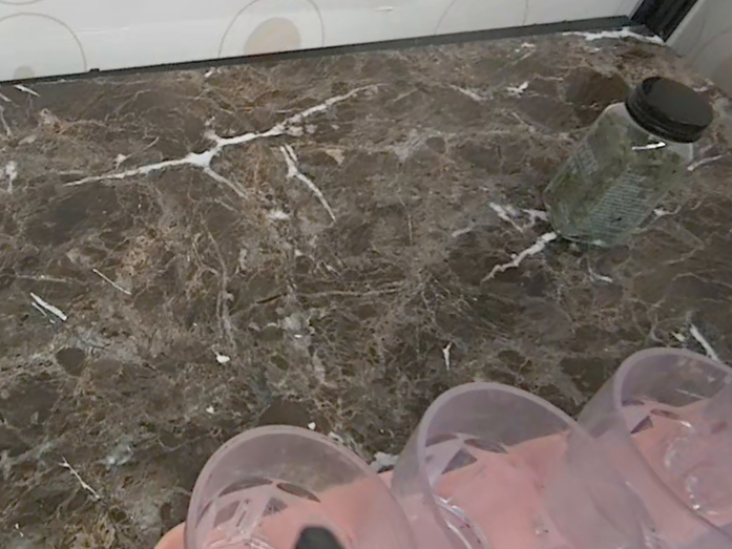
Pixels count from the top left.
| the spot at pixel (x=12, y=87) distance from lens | 469 mm |
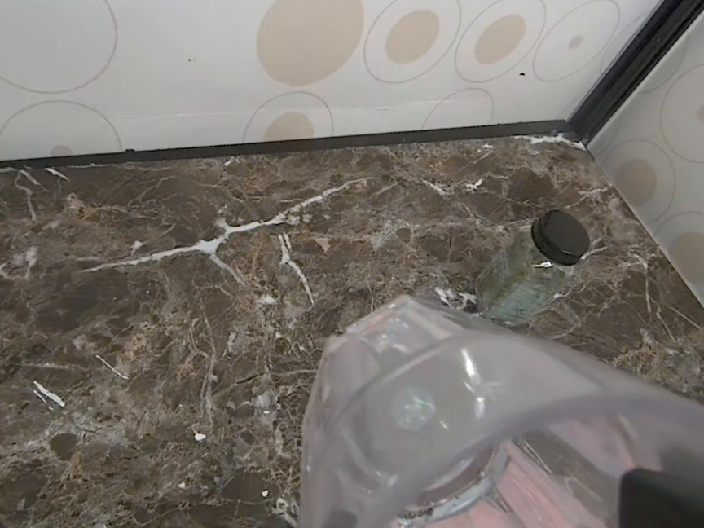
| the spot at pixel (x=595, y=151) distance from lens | 780 mm |
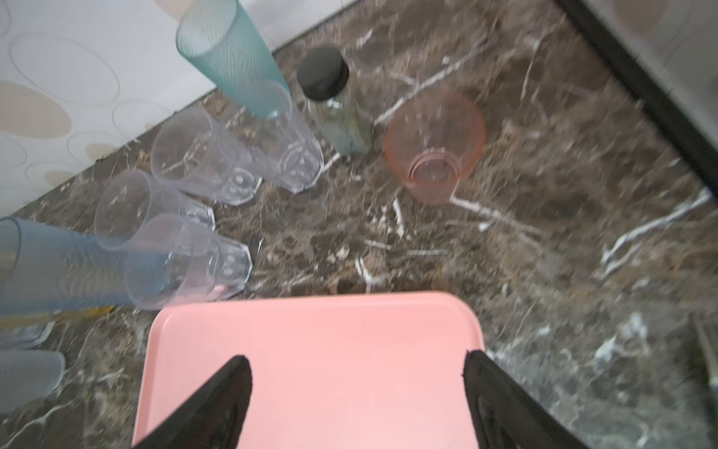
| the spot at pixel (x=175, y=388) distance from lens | 296 mm |
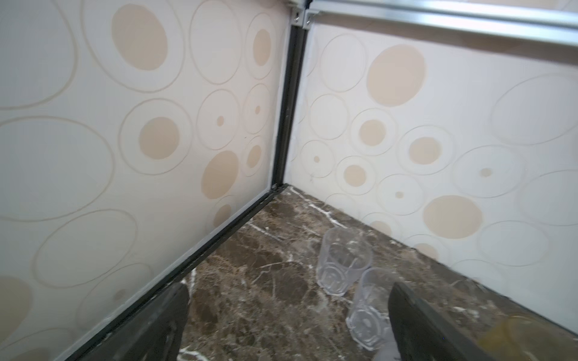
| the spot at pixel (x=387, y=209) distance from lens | 522 mm |
